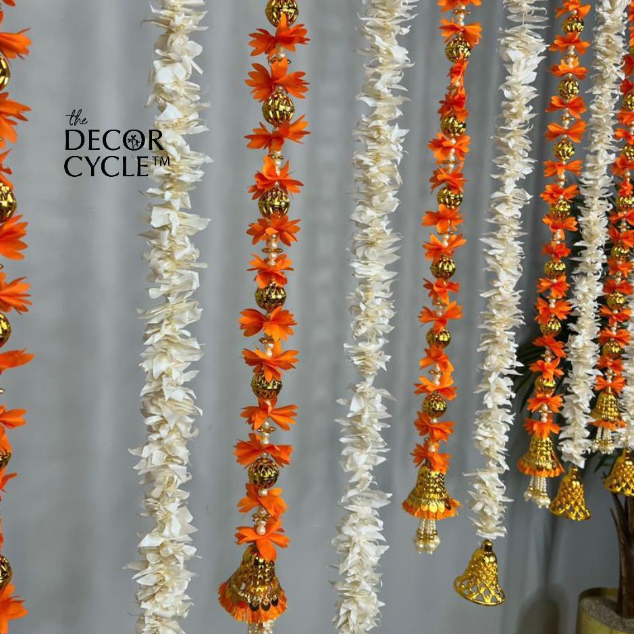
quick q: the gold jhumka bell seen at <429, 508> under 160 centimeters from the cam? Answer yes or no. Yes.
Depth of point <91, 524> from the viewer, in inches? Roughly 33.1 inches.
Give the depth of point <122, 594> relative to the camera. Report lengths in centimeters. I'd estimate 86.8 centimeters.
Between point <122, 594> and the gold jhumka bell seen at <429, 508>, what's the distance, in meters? I get 0.254 meters.
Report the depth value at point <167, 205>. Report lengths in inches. Estimated at 28.4 inches.
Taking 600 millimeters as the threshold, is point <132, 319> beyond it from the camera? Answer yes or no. Yes.
